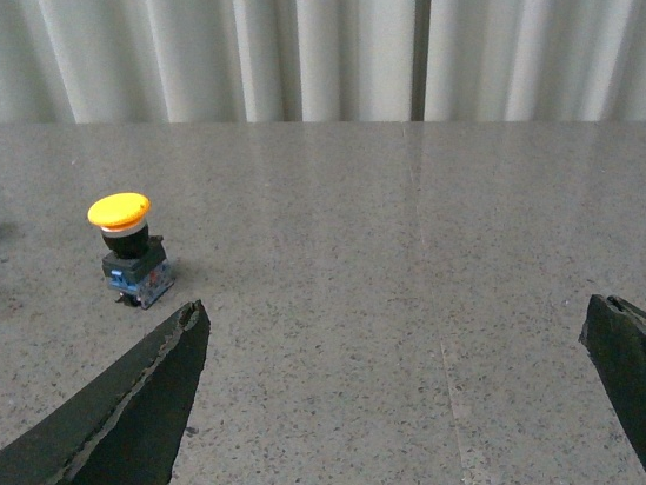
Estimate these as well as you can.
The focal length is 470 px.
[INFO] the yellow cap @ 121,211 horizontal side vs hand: Left.
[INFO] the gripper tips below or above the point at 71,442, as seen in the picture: Above.
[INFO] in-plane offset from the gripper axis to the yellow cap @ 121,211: Left: 16 cm, down: 9 cm.
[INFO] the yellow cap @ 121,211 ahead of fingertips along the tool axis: 19 cm.
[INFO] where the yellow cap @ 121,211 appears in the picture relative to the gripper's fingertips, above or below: Above.
